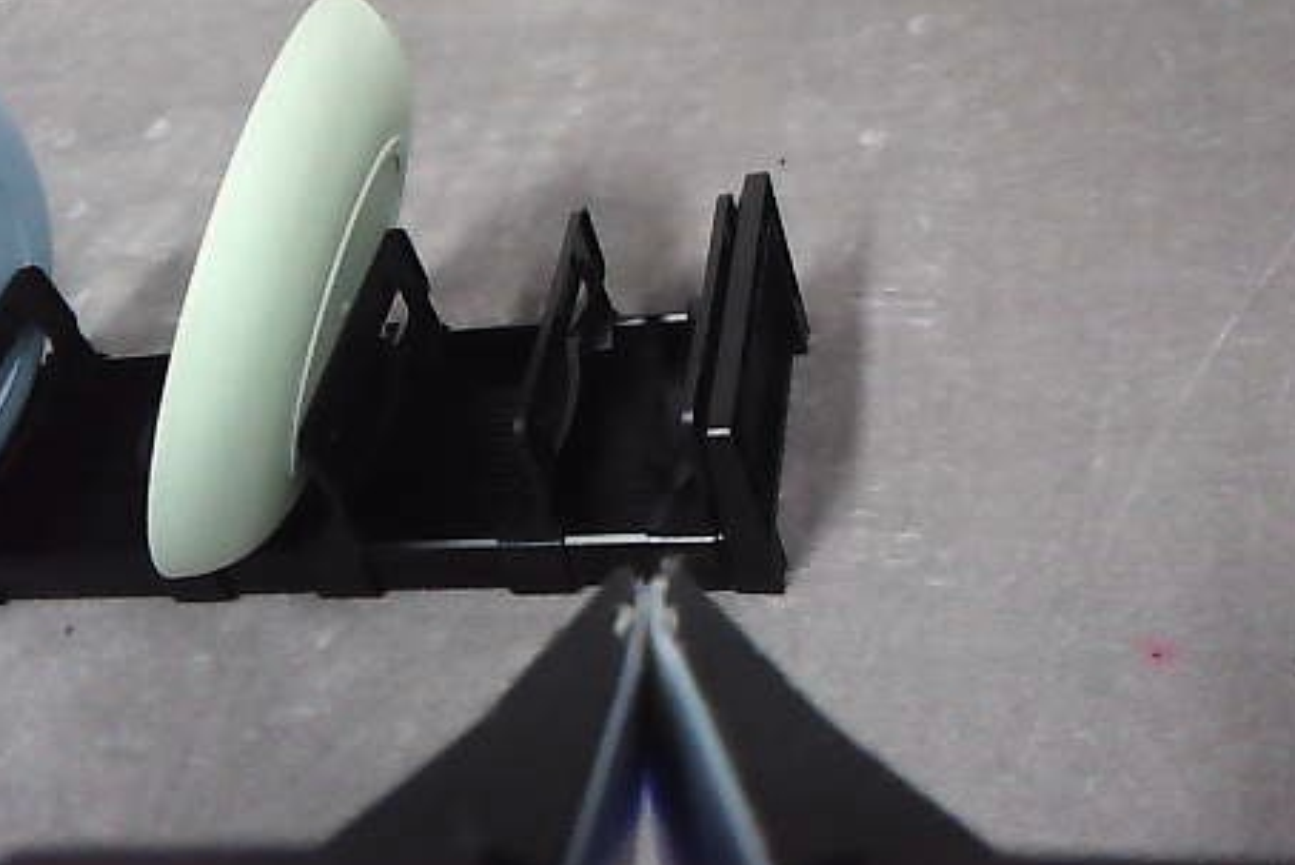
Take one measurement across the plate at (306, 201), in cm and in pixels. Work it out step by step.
Physical size ≈ 17.9 cm
Opposite edges: (175, 576), (376, 11)
Apparent size = √((376 - 175)² + (576 - 11)²) = 600 px
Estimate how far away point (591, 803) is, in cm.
8.8
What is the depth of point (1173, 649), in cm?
36.3
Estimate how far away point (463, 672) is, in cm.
42.0
